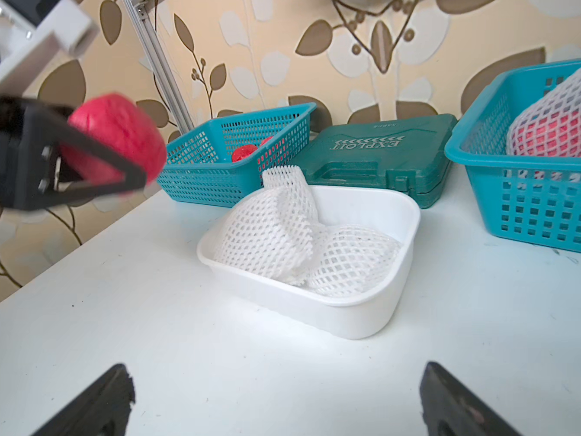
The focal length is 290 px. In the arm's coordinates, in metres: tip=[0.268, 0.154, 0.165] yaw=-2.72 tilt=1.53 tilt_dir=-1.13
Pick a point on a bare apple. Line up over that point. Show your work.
Bare apple: at (114, 127)
Where the gripper would land: below the picture
Gap right in the picture ~ -0.115 m
Gap up in the picture ~ 0.181 m
Picture right, in the arm's axes = (cos(yaw), sin(yaw)) = (cos(-2.72), sin(-2.72)) = (-0.912, -0.409)
Picture up, in the arm's axes = (-sin(yaw), cos(yaw)) = (0.409, -0.912)
Move = gap right * picture right + gap up * picture up = -0.115 * (-0.912, -0.409) + 0.181 * (0.409, -0.912) = (0.179, -0.118) m
Target = tip + move = (0.268, 0.154) + (0.179, -0.118) = (0.447, 0.036) m
Length of the move = sqrt(0.179**2 + (-0.118)**2) = 0.214 m
Lined up to begin with (within 0.02 m)? 0.214 >= 0.02, so no
